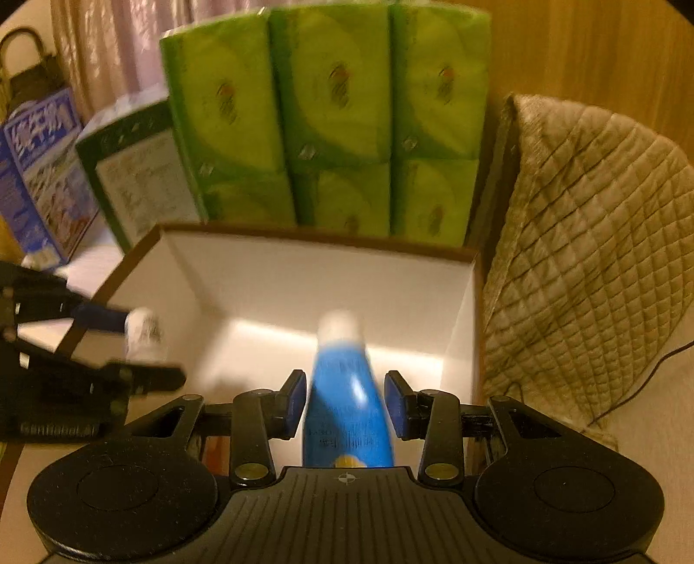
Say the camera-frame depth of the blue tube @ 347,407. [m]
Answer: Roughly 0.127 metres from the viewpoint.
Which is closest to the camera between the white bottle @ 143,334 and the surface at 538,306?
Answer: The closer one is the white bottle @ 143,334.
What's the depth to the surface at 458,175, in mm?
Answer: I'd estimate 259 millimetres.
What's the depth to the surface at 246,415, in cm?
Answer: The depth is 8.0 centimetres.
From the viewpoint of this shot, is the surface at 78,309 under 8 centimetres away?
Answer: no
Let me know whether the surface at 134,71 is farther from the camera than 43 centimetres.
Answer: yes
